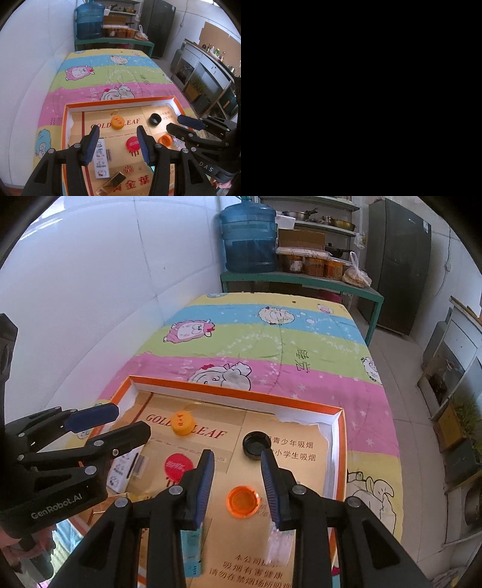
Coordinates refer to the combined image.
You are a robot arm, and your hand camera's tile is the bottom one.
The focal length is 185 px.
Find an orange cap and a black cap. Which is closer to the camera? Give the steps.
Orange cap: pixel (242, 501), depth ~ 15.8 cm
Black cap: pixel (257, 442), depth ~ 19.3 cm
Depths: 15.8 < 19.3
Closer: orange cap
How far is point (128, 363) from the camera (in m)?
0.33
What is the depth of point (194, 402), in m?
0.24
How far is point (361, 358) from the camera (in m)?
0.29
